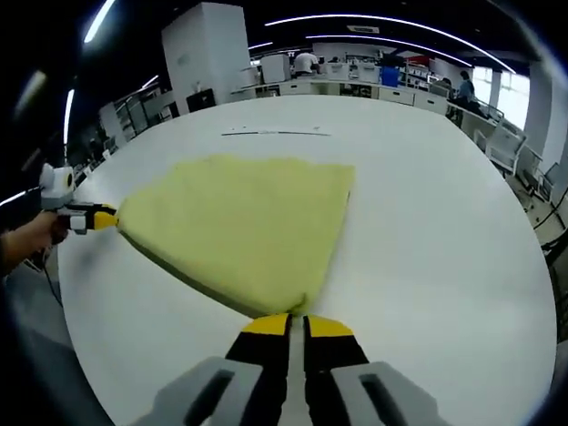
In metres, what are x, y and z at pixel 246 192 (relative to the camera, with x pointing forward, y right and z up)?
(0.238, -0.048, 0.026)

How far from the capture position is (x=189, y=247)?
0.586 ft

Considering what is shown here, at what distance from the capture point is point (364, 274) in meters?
0.14

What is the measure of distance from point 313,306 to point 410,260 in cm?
9.6

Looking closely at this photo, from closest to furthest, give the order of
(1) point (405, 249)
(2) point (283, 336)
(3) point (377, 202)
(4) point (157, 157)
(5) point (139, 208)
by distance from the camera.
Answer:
(2) point (283, 336) < (1) point (405, 249) < (3) point (377, 202) < (5) point (139, 208) < (4) point (157, 157)

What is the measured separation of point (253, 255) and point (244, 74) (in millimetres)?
2649

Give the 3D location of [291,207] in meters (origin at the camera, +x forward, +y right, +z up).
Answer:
(0.200, 0.008, 0.005)

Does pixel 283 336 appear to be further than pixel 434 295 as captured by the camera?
No

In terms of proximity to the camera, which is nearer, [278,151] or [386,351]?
[386,351]

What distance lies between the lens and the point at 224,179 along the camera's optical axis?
0.27 m

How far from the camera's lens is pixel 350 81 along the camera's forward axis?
5.420 ft

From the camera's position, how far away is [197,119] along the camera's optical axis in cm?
82.2

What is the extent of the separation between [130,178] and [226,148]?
0.32 metres

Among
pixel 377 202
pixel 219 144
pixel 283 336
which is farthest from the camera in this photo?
pixel 219 144

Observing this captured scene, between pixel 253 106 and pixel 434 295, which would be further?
pixel 253 106

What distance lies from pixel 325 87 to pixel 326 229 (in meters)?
2.80

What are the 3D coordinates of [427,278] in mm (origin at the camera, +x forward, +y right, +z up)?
(123, 122, -54)

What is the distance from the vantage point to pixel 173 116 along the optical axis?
109.42 inches

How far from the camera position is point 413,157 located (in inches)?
10.93

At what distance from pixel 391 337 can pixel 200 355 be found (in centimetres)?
14.1

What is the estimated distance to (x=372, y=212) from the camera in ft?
0.62

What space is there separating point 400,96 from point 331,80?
30.36 inches

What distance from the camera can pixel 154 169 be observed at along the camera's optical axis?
40.6cm
